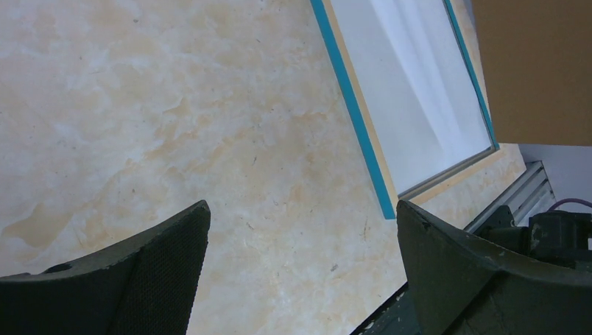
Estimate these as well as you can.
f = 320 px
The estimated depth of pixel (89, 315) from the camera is 0.065m.
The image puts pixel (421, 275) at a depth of 0.117m.
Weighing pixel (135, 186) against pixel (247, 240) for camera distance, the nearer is pixel (135, 186).
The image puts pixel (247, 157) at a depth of 0.343m.
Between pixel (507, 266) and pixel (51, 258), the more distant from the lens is pixel (51, 258).
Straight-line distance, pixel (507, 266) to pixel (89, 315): 0.093m.
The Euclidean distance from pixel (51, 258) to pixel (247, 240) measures 0.160m.
